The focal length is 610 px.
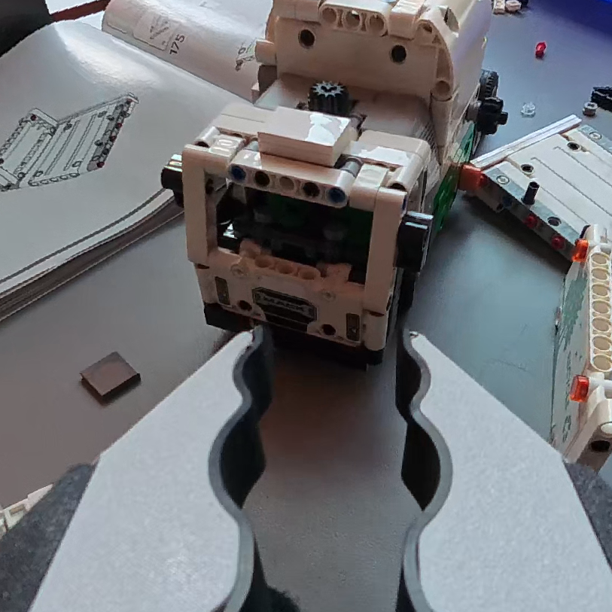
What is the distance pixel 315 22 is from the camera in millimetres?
217

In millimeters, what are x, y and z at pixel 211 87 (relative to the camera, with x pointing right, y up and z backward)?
(-49, 113, -357)

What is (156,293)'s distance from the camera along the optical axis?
263 mm

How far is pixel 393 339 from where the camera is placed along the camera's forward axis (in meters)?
0.237

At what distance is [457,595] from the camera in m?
0.068

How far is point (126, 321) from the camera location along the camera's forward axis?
0.825 feet

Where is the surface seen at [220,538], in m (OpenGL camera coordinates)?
(-0.011, -0.032, -0.078)

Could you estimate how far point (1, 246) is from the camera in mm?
278

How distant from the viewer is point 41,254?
0.892ft

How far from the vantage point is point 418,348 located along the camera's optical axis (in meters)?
0.125

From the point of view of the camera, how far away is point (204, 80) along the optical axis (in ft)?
1.203
